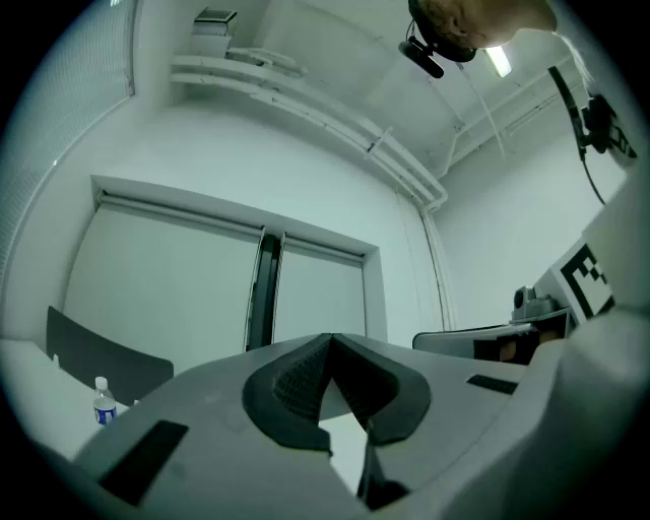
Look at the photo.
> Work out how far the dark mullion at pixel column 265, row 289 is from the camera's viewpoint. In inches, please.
35.1 inches.
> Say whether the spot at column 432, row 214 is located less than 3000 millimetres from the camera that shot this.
Yes.
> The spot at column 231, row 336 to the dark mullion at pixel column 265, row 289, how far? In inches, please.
13.1 inches.
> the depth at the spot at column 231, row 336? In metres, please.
0.679 metres.
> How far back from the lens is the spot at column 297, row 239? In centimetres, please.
105.1 centimetres.
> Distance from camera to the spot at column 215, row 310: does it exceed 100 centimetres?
No.
